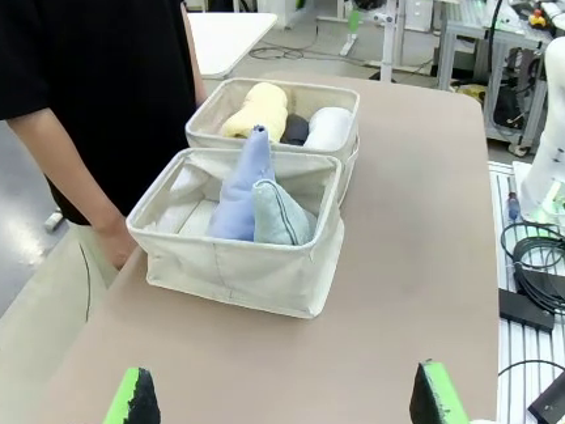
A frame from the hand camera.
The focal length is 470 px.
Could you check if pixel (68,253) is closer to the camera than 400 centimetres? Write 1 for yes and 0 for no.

1

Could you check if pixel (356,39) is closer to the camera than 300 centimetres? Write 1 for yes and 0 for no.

0

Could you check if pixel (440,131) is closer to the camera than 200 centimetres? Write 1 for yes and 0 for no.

1

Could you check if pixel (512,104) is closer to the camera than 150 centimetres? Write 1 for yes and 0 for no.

0

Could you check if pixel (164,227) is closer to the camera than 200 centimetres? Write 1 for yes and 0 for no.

1

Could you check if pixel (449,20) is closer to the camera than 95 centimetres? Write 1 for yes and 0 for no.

0

